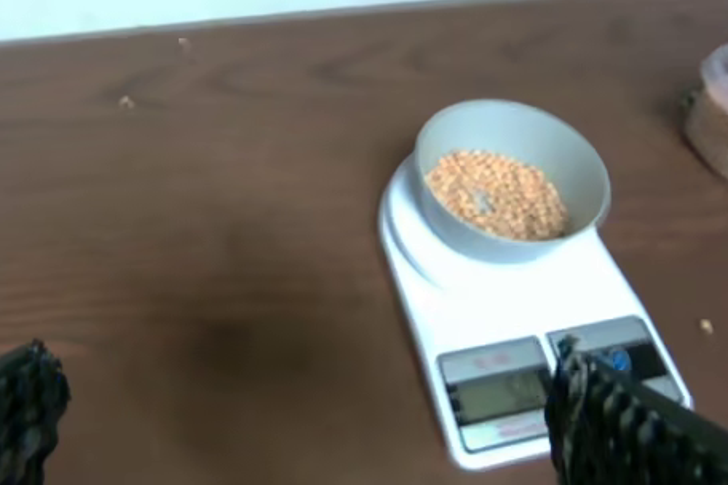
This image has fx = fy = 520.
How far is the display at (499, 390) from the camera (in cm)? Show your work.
True size: about 2.2 cm
Edges: (496, 375), (505, 415)
Apparent size = sqrt((505 - 496)^2 + (415 - 375)^2) = 41 px
Distance from the camera = focal length * true size / apparent size = 520 * 2.2 / 41 = 27.9 cm
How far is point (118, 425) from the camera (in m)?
0.299
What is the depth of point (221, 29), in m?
0.546
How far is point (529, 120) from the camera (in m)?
0.357
